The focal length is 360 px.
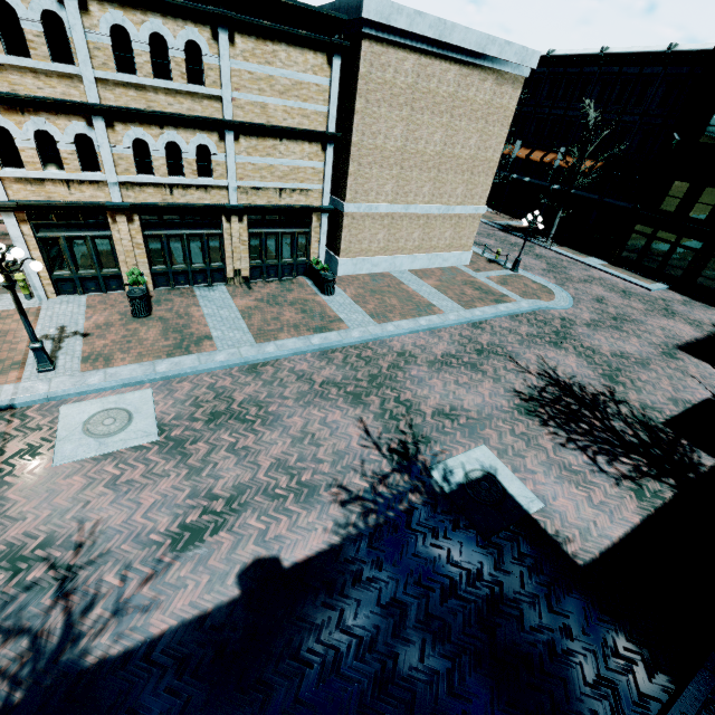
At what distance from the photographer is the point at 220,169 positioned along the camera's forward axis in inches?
528

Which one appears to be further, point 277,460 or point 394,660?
point 277,460

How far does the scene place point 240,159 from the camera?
1354 cm

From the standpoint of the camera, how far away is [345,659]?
5.74 m

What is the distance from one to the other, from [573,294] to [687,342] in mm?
5791

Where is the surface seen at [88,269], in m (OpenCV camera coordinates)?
(-10.05, -3.28, 13.37)

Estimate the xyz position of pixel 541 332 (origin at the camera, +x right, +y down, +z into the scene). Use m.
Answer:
(8.44, -1.15, 16.42)

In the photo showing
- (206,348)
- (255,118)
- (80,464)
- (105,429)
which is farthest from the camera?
(255,118)

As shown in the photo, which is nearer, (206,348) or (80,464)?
(80,464)

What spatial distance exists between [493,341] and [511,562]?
9.51 m

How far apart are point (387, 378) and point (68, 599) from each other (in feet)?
29.7

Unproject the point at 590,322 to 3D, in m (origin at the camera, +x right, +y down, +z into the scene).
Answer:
(11.79, -1.78, 18.09)

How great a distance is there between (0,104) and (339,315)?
1180 centimetres

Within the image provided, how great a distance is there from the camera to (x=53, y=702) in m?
4.95

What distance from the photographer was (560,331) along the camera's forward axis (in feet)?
55.1

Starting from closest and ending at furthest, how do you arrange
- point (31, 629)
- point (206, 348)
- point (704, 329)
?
1. point (31, 629)
2. point (206, 348)
3. point (704, 329)

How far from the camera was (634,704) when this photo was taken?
5.75m

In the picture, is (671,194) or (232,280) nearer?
(232,280)

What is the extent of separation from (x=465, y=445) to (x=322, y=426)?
4.01m

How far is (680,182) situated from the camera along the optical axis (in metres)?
23.4

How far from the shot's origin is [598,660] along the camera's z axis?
6184mm

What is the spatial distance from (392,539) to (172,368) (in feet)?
26.0

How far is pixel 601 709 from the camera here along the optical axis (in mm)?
5648
